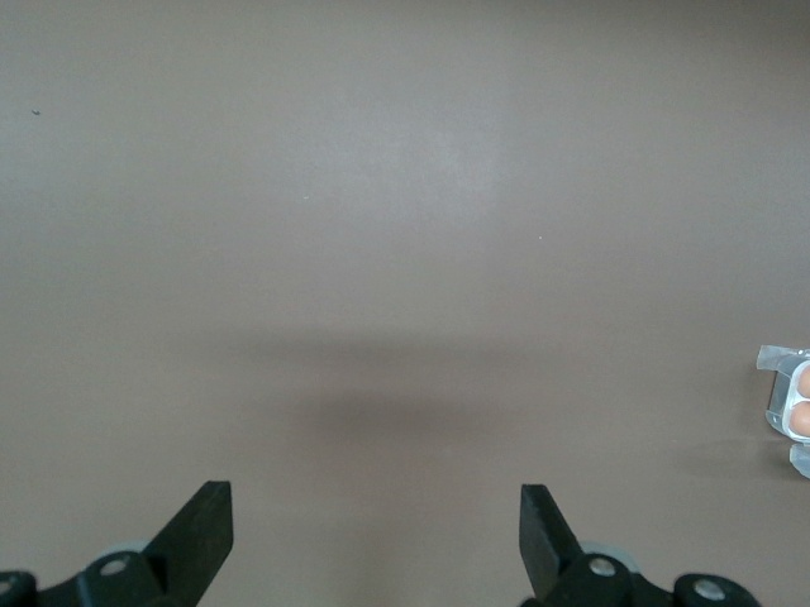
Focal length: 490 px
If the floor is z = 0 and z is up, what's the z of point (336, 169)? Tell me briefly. Its height is 0.000 meters.
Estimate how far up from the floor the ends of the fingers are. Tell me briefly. The drop is 0.423 meters.
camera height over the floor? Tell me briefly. It's 0.577 meters up.
